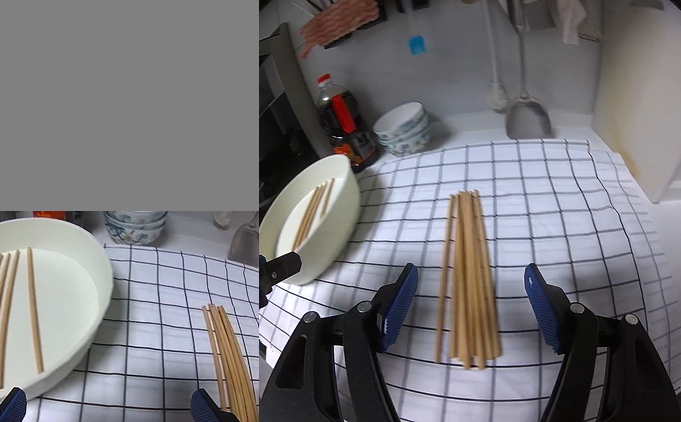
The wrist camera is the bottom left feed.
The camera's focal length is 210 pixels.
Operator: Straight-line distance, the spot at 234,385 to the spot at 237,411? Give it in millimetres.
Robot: 36
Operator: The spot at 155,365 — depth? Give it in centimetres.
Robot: 25.8
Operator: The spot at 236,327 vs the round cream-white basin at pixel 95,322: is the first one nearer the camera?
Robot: No
